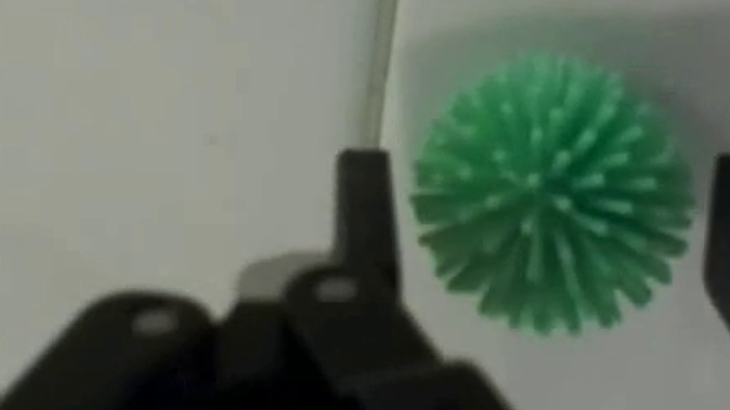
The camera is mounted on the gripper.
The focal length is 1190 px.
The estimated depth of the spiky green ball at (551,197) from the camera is 16 cm.
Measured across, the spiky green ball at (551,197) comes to 4 cm.
